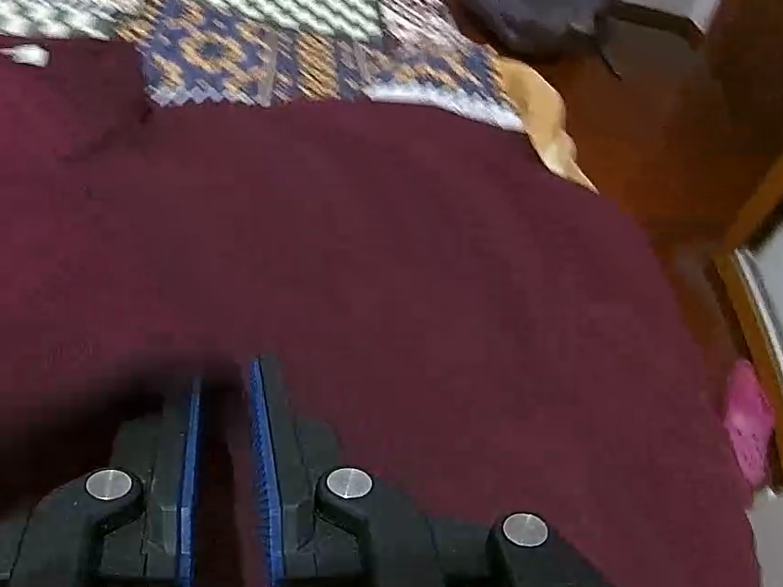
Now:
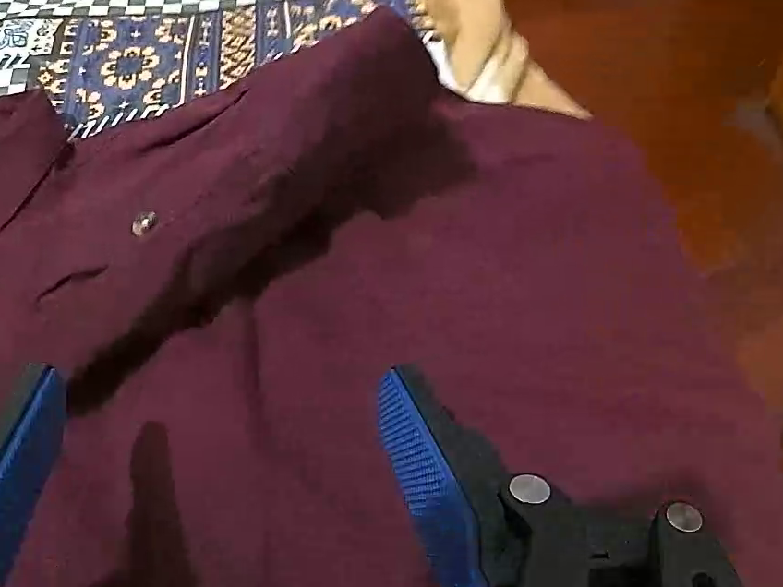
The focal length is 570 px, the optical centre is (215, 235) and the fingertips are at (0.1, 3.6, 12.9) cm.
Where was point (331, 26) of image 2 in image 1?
[407, 76]
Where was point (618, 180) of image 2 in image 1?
[639, 260]
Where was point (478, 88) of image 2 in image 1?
[547, 161]
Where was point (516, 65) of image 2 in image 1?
[568, 154]
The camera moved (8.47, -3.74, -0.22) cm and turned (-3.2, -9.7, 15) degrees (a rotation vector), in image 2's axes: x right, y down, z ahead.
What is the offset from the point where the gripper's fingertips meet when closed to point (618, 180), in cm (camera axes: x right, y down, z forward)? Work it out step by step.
Same point in image 1: (639, 260)
Lens distortion: too large to triangulate
Depth by eye ≈ 19.6 cm
Right of the camera ≈ 17.0 cm
Down from the camera ≈ -2.3 cm
From the fingertips = (right, down, depth) − fingertips = (17.0, -2.3, 19.6) − (0.1, 3.6, 12.9) = (16.9, -5.9, 6.7) cm
Between the fingers? no
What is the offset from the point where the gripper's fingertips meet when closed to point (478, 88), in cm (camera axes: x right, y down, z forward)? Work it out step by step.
Same point in image 1: (547, 161)
Lens distortion: too large to triangulate
Depth by eye ≈ 24.5 cm
Right of the camera ≈ 12.6 cm
Down from the camera ≈ -7.1 cm
From the fingertips = (right, down, depth) − fingertips = (12.6, -7.1, 24.5) − (0.1, 3.6, 12.9) = (12.5, -10.7, 11.6) cm
Between the fingers? no
